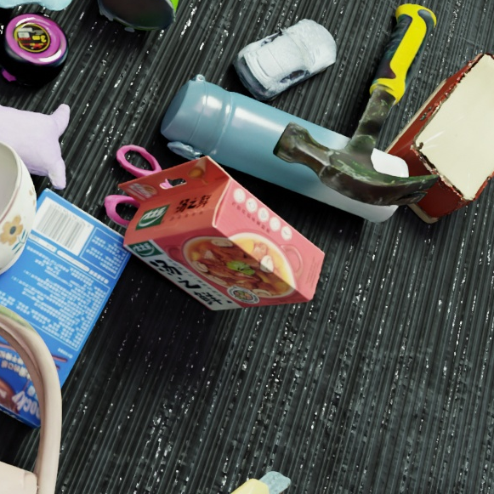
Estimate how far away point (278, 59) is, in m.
0.726
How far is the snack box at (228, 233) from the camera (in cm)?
58.2
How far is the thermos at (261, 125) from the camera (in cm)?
68.6
